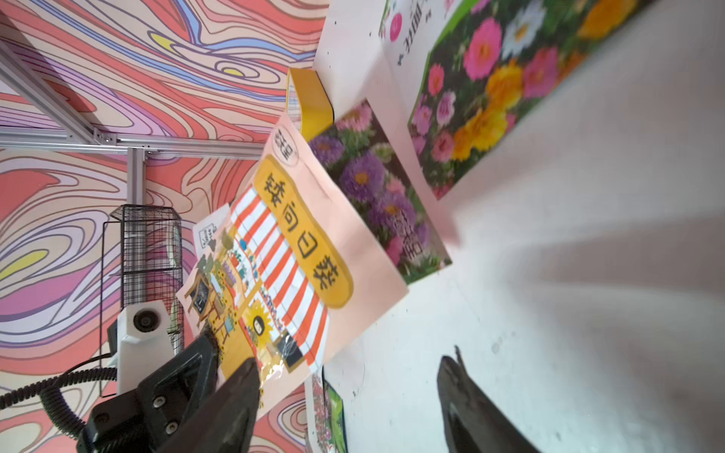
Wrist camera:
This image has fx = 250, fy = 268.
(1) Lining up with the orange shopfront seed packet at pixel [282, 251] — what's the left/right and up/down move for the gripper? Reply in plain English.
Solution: 1.6 inches to the left and 0.4 inches up in the end effector's frame.
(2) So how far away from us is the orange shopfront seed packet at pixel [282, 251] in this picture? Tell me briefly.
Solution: It's about 5.7 inches away.
